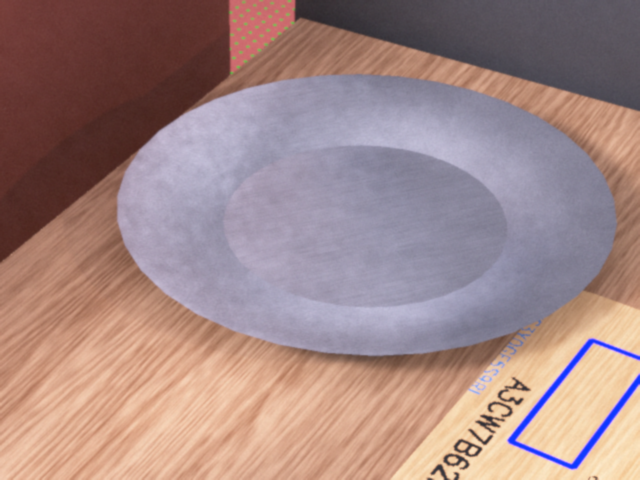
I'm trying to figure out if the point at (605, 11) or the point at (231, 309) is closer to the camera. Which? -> the point at (231, 309)
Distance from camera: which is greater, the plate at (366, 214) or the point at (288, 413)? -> the plate at (366, 214)
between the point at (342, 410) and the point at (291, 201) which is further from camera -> the point at (291, 201)
